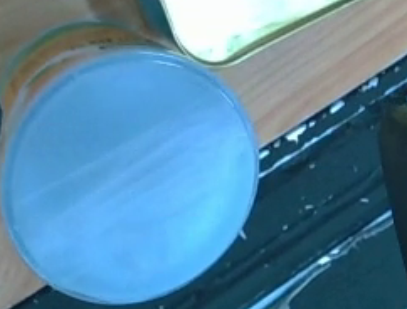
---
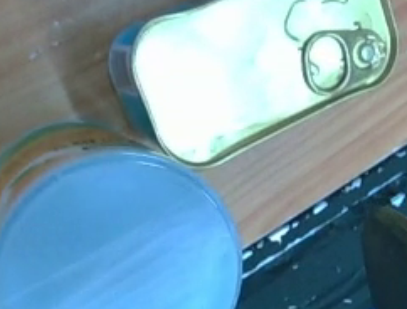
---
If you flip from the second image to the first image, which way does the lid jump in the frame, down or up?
up

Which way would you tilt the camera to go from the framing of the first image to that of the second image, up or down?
up

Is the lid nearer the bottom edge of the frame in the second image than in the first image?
yes

